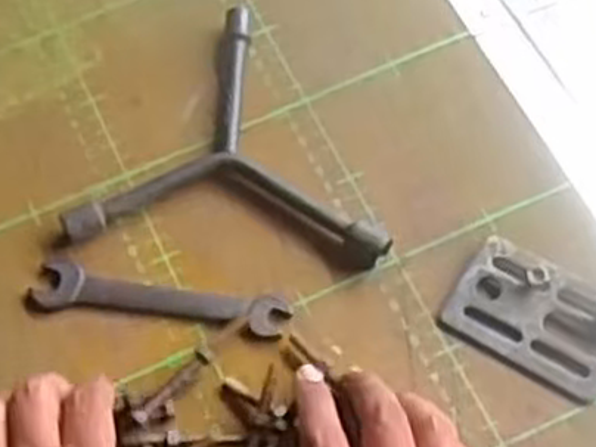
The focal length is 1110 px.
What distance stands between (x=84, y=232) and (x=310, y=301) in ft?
0.376

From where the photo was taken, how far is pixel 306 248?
534mm

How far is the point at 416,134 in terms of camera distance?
0.569 m

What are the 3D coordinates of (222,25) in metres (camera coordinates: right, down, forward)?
(-0.041, -0.105, 0.594)

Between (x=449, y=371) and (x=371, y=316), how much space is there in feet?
0.145

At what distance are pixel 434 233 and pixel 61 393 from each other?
0.196 meters

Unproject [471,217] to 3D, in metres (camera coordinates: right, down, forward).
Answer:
(0.084, -0.003, 0.547)

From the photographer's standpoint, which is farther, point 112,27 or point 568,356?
point 112,27

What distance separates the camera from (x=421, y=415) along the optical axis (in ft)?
1.528

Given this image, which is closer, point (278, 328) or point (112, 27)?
point (278, 328)

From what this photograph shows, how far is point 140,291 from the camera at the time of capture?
52.5 cm

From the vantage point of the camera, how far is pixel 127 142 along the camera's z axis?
568 millimetres

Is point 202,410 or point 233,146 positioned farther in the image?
point 233,146

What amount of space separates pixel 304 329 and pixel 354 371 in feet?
0.113

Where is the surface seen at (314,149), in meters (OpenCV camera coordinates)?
(0.008, -0.037, 0.566)

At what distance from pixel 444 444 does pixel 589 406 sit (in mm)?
82

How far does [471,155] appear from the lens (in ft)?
1.848

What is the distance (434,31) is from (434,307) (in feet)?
0.516

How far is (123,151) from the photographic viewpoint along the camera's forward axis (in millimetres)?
565

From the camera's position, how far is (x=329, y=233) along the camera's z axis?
532 millimetres

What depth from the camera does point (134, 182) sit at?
21.90 inches
